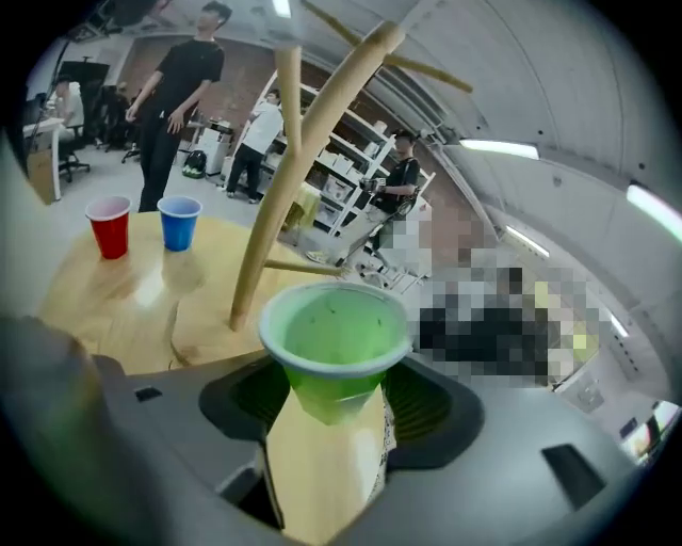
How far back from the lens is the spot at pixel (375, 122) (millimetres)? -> around 2435mm
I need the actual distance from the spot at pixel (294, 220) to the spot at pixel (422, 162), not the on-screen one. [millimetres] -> around 3159mm
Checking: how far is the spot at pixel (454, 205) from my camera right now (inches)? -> around 145.0in
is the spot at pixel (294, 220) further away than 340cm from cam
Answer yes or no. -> no
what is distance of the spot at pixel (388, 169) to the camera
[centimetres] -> around 297.4cm
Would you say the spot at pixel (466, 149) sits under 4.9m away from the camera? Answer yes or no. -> yes
